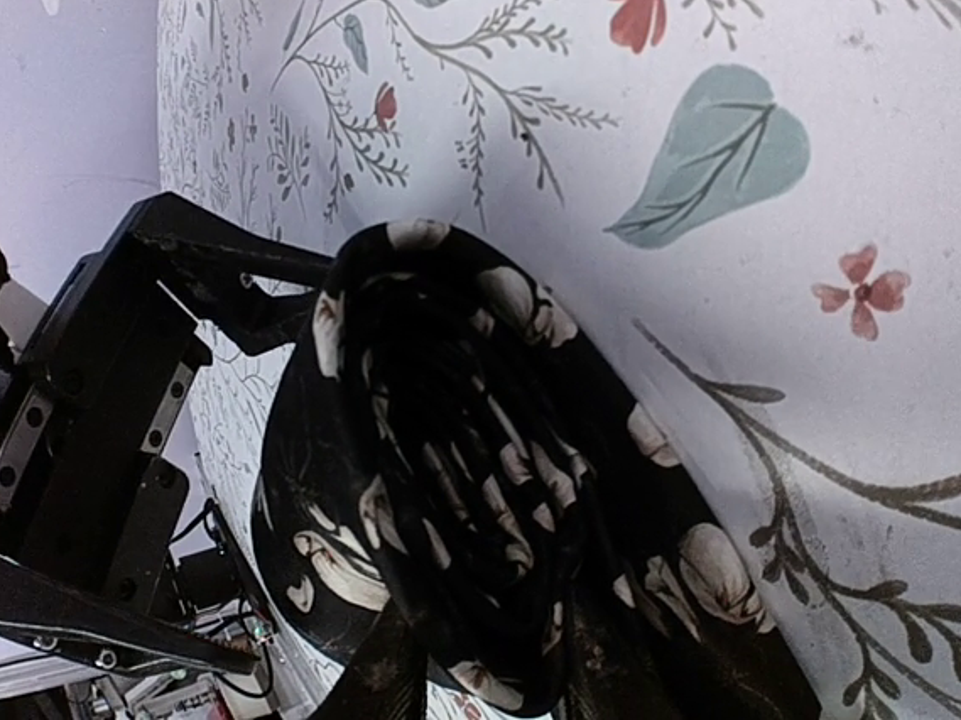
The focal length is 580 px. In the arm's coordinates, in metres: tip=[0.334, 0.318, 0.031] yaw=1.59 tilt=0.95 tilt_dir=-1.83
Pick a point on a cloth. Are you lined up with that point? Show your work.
Cloth: at (465, 467)
Going straight down, the gripper lands at: (578, 559)
Offset right in the image ≈ -0.009 m
Offset up in the image ≈ 0.025 m
Image right, in the arm's axes = (cos(yaw), sin(yaw)) = (cos(1.59), sin(1.59)) = (-0.019, 1.000)
Image up, in the arm's axes = (-sin(yaw), cos(yaw)) = (-1.000, -0.019)
Move = offset right × image right + offset up × image up = -0.009 × (-0.019, 1.000) + 0.025 × (-1.000, -0.019) = (-0.025, -0.009) m
New position = tip + move = (0.334, 0.318) + (-0.025, -0.009) = (0.309, 0.309) m
Length of the move = √((-0.025)² + (-0.009)²) = 0.027 m
Lined up (within 0.02 m)? 0.027 ≥ 0.02, so no
